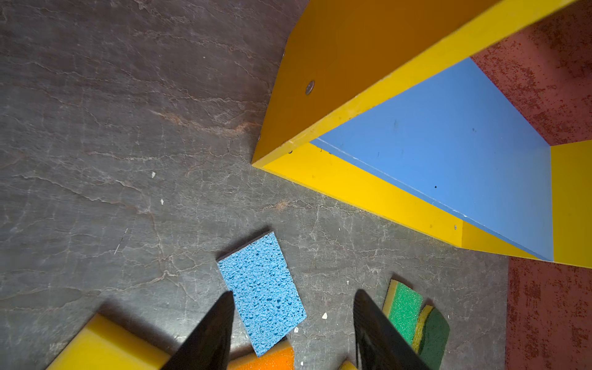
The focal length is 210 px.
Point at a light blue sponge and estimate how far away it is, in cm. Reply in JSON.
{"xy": [256, 274], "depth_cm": 25.9}
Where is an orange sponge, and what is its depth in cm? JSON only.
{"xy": [278, 357], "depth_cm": 25.8}
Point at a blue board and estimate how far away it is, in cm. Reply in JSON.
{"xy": [447, 140], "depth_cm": 23.7}
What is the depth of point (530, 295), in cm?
57.9
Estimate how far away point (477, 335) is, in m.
0.489
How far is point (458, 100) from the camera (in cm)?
25.7
